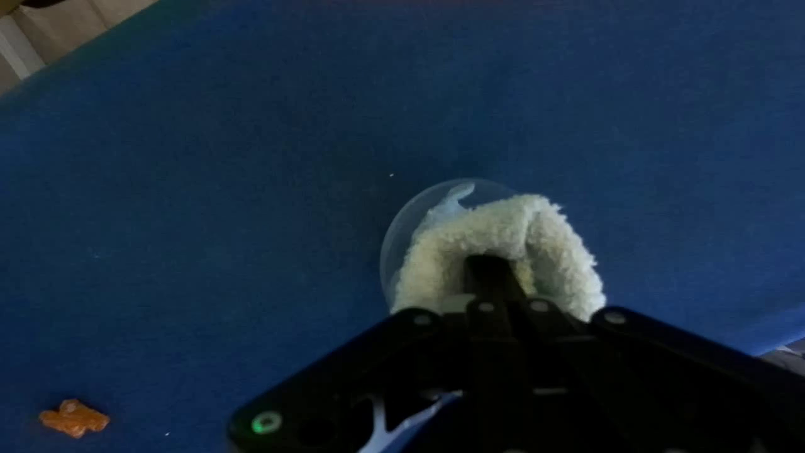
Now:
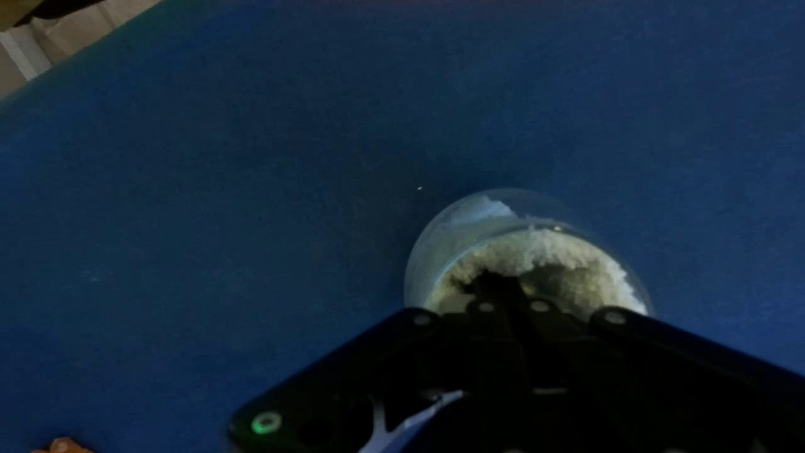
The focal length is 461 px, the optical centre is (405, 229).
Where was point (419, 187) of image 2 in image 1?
[391, 174]
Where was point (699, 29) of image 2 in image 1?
[636, 35]
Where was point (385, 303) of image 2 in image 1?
[361, 277]
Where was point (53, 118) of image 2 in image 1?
[55, 109]
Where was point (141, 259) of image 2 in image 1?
[140, 238]
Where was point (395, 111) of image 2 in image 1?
[369, 105]
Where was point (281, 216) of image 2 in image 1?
[267, 199]
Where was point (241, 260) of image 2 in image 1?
[231, 239]
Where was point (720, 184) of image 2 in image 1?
[653, 172]
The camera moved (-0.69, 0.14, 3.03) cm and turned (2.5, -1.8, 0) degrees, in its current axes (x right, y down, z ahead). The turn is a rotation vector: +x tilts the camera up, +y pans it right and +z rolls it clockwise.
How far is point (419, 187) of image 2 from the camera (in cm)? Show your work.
Same point in image 1: (391, 174)
Lens distortion: small
Corrected for the turn = (391, 174) rotated by (-2.5, 1.8, 0) degrees = (406, 194)
Disparity in x = 406 - 419 = -13 px
Pixels from centre = 406 - 405 = 1 px
Depth = (focal length · move right - pixels from centre · move ahead) / disparity = (461 · (-0.69) - 1 · 3.03) / (-13) = (-318.09 - 3.03) / (-13) = -321.12 / (-13) = 24.7 cm
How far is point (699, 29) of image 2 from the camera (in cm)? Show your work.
Same point in image 1: (636, 35)
Lens distortion: small
Corrected for the turn = (636, 35) rotated by (-2.5, 1.8, 0) degrees = (650, 55)
Disparity in x = 650 - 699 = -49 px
Pixels from centre = 650 - 405 = 245 px
Depth = (focal length · move right - pixels from centre · move ahead) / disparity = (461 · (-0.69) - 245 · 3.03) / (-49) = (-318.09 - 742.35) / (-49) = -1060.44 / (-49) = 21.6 cm
